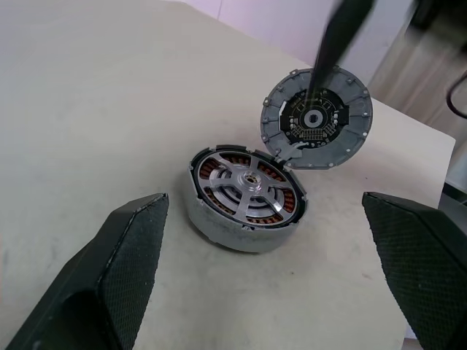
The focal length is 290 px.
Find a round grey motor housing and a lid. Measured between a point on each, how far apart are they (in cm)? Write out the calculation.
Round grey motor housing: pixel (245, 200), depth ≈ 20.9 cm
Lid: pixel (317, 136), depth ≈ 24.1 cm
Difference in the image plane ≈ 8.0 cm
Depth difference = 24.1 - 20.9 = 3.2 cm
Distance = sqrt(difference in the image plane^2 + depth difference^2) = sqrt(8.0^2 + 3.2^2) = 8.6 cm
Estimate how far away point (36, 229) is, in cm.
17.4
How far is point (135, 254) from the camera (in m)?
0.07
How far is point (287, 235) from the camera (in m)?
0.21
